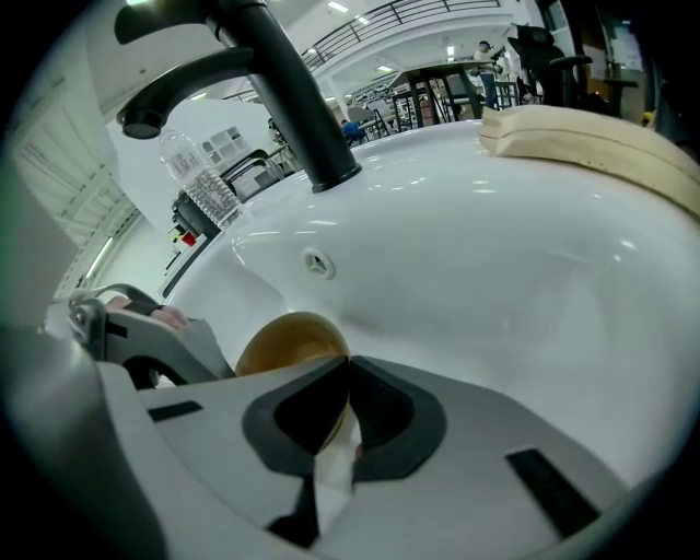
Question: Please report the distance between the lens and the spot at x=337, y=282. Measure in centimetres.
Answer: 14

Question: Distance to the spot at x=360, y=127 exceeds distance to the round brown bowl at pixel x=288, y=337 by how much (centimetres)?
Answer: 225

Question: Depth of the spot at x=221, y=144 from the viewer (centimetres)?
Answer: 242

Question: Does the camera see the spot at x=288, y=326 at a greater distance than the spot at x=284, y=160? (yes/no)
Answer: no

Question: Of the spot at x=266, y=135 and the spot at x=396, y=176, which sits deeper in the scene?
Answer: spot at x=266, y=135

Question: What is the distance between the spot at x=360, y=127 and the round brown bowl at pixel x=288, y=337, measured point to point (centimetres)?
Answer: 360

